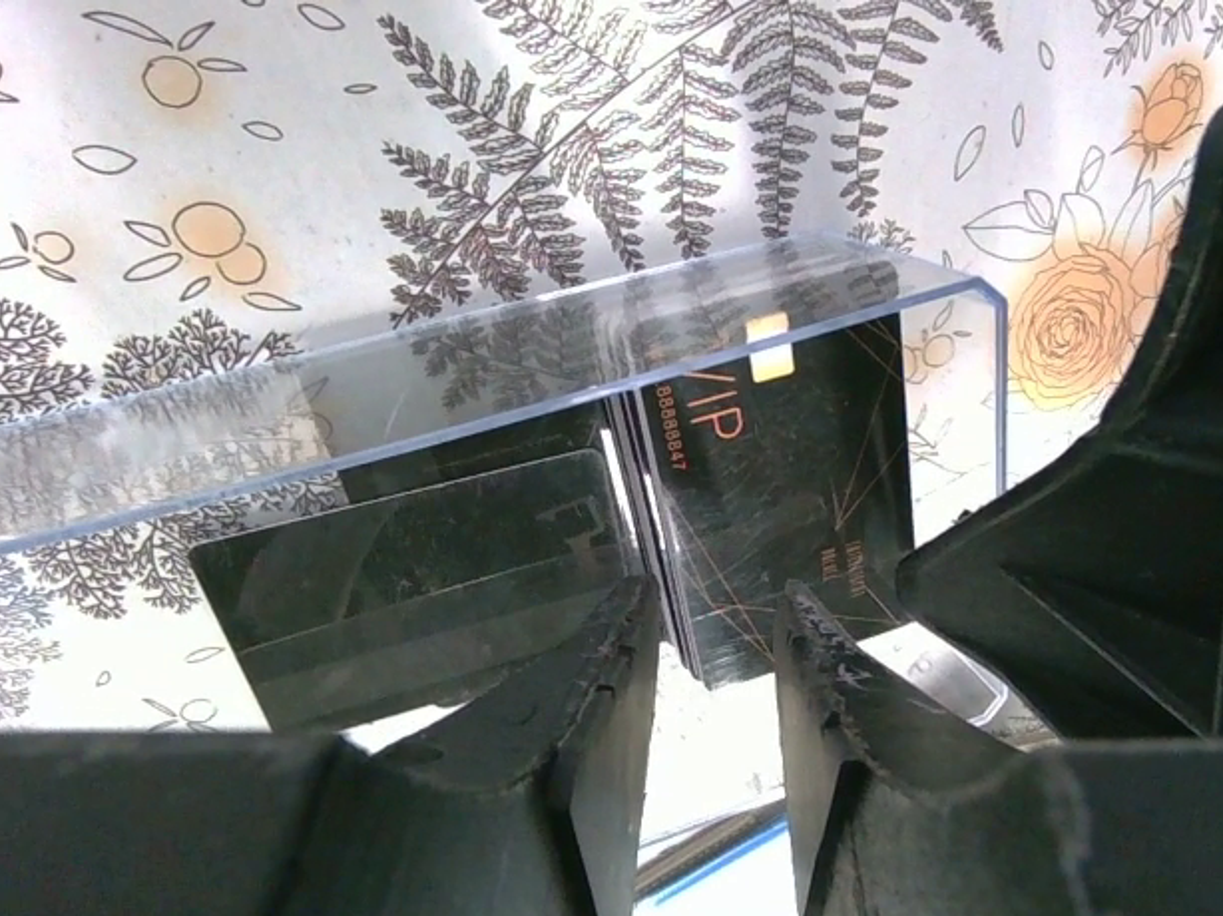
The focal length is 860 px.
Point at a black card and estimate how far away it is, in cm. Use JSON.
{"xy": [401, 596], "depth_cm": 18.5}
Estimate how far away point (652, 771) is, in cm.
23.8
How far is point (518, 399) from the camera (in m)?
0.125
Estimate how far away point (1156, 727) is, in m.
0.133
